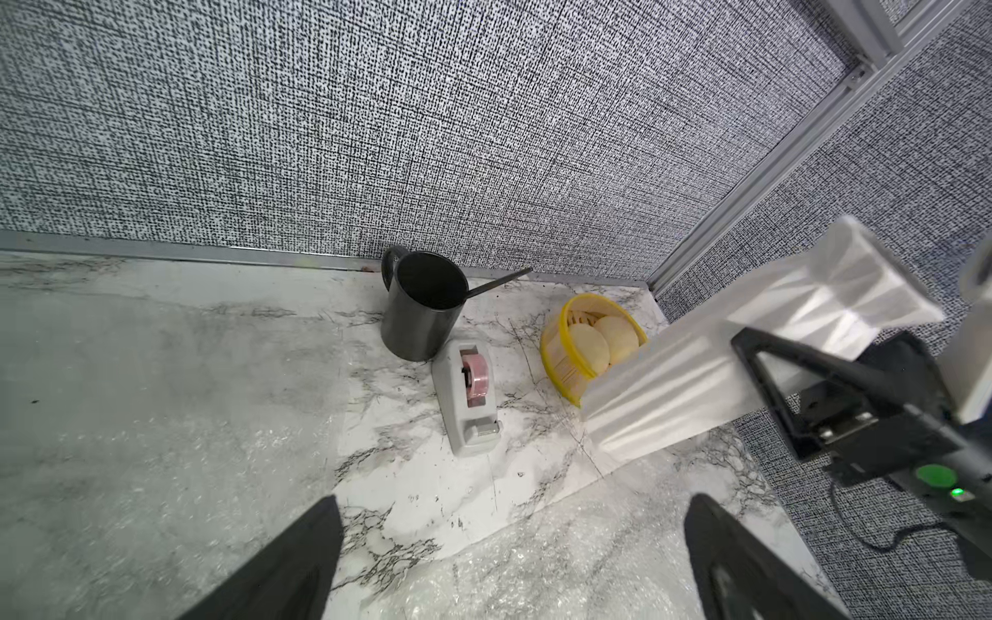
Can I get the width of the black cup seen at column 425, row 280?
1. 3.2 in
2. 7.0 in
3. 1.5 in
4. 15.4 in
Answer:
1
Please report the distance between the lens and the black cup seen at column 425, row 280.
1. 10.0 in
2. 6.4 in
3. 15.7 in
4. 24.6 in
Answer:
3
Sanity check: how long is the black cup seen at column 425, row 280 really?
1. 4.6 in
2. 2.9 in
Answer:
1
